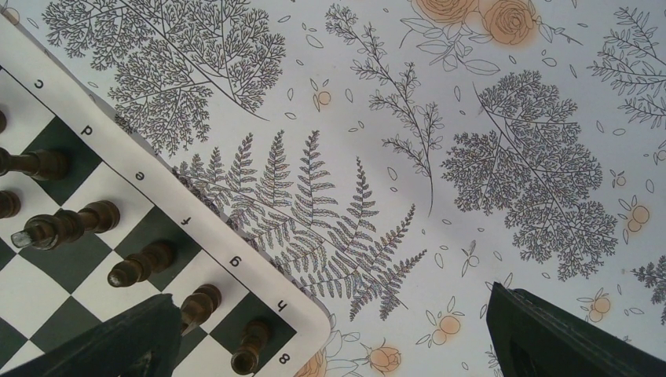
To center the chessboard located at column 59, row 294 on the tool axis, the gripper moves 6.5 inches to the left and 2.7 inches down.
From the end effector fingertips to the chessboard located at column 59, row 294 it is 7.6 inches.
